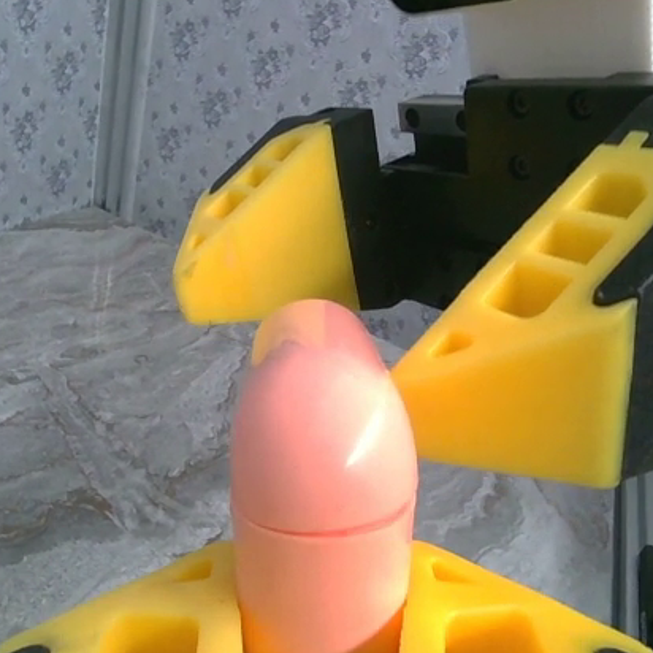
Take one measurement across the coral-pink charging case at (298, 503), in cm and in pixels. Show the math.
Physical span ≈ 2.0 cm
Endpoints: (232, 503), (416, 503)
Span in the image = 416 - 232 = 184 px
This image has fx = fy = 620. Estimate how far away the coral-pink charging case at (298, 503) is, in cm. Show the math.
Depth = focal length × physical span / span in the image = 620 × 2.0 / 184 = 6.7 cm
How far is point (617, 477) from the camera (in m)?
0.101
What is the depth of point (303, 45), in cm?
70.3
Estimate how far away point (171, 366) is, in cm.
57.4
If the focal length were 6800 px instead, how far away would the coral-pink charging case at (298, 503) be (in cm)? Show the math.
Depth = focal length × physical span / span in the image = 6800 × 2.0 / 184 = 73.9 cm
